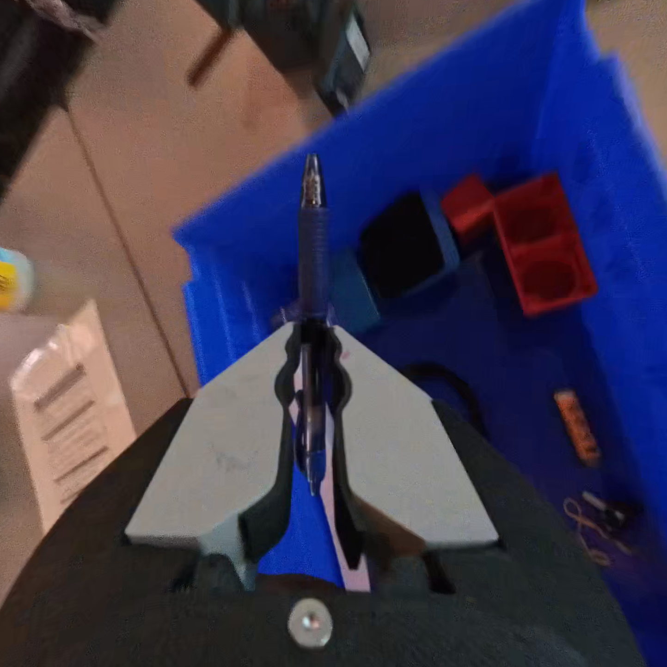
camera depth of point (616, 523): 18.8 cm.
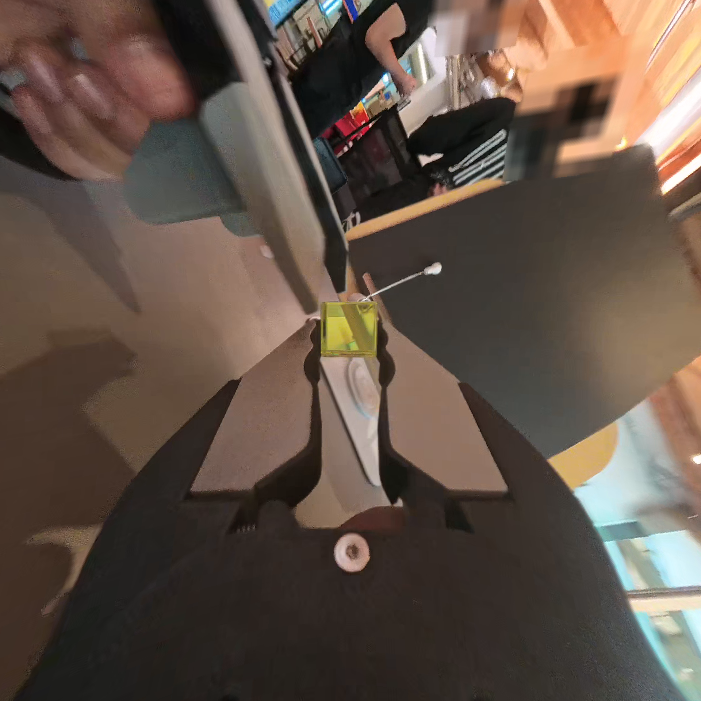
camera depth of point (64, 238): 15.4 cm.
